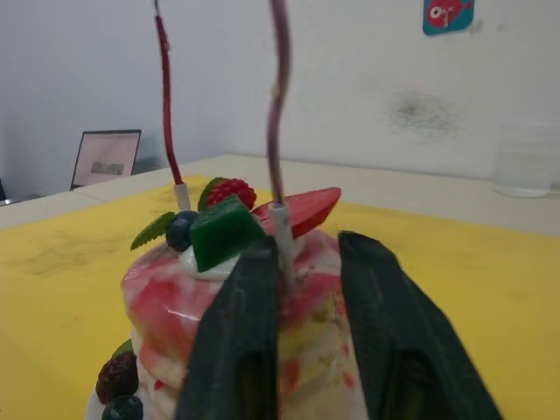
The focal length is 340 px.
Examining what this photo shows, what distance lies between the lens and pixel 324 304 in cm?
10.3

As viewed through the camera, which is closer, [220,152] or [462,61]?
[462,61]

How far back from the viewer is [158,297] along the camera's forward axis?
4.28 inches

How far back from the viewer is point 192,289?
0.349 ft

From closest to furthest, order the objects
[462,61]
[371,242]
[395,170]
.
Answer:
[371,242] < [462,61] < [395,170]

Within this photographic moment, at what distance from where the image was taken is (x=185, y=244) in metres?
0.116

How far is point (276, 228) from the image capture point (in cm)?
9.2

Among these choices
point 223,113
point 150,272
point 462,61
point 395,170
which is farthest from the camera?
point 223,113

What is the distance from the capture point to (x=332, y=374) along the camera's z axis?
11.3 cm

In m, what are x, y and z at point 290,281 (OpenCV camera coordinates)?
(0.004, 0.021, 0.098)

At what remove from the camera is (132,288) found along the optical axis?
0.118 metres

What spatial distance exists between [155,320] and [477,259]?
0.252 metres

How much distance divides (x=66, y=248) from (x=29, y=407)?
0.202 metres

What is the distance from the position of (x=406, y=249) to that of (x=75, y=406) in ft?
0.804

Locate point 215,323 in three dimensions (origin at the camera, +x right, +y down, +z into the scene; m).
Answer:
(-0.012, 0.022, 0.066)

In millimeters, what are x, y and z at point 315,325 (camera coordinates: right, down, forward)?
(11, 35, 103)

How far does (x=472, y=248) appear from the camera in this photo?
0.285m

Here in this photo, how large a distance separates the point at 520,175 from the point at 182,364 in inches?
19.69

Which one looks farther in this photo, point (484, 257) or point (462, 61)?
point (462, 61)

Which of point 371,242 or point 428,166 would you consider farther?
point 428,166

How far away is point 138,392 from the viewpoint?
136 millimetres

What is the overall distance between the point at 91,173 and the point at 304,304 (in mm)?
1204

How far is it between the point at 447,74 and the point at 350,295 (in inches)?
22.36
